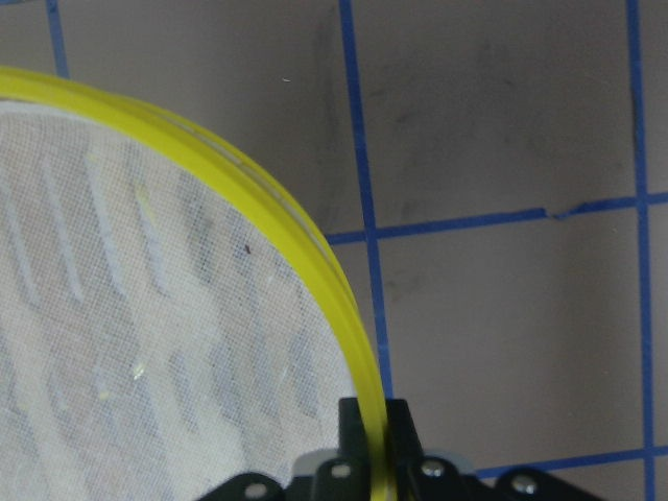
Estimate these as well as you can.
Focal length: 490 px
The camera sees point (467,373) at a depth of 44 centimetres.
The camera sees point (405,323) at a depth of 43 centimetres.
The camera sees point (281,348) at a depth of 15 centimetres.
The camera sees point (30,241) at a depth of 16 centimetres.
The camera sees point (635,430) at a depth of 45 centimetres.
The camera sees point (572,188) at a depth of 41 centimetres.
